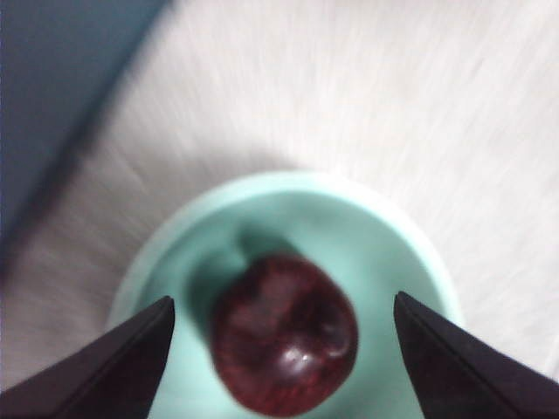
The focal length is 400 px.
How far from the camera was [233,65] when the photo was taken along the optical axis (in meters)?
0.199

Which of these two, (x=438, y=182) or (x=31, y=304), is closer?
(x=31, y=304)

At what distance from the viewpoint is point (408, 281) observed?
0.506 feet

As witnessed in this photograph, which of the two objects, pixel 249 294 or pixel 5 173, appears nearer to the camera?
pixel 249 294

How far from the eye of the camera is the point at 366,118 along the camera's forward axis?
0.204 m

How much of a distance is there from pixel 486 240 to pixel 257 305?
0.434ft

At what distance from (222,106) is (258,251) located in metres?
0.074

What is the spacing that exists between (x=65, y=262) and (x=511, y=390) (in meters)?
0.181

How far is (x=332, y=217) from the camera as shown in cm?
16.0

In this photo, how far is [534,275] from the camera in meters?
0.205

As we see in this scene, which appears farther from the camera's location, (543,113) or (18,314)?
(543,113)

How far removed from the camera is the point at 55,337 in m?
0.180

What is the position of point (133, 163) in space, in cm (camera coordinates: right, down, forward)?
(-7.3, -2.2, 19.0)

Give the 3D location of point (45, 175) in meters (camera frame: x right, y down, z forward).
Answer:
(-0.109, -0.016, 0.181)

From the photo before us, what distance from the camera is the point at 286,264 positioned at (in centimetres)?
14.6

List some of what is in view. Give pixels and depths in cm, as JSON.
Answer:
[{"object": "bowl", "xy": [193, 253], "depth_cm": 17.5}]

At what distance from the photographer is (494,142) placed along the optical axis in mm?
209
